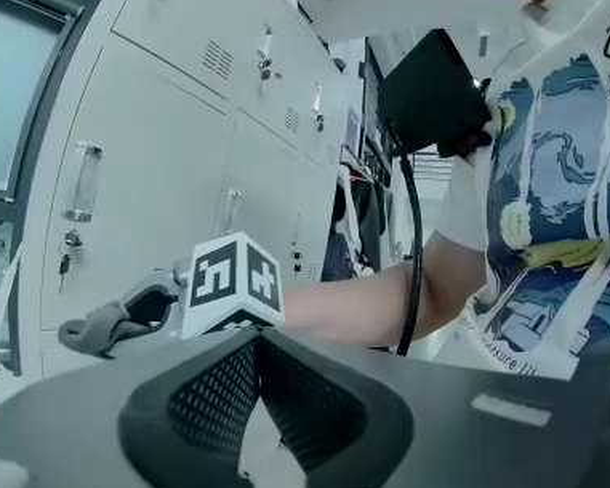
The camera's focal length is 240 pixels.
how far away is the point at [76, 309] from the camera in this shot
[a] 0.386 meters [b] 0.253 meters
b
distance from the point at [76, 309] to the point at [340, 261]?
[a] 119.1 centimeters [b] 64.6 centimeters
a
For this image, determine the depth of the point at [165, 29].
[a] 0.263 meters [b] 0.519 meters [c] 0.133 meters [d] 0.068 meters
a
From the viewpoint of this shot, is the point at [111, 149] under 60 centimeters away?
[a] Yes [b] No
a
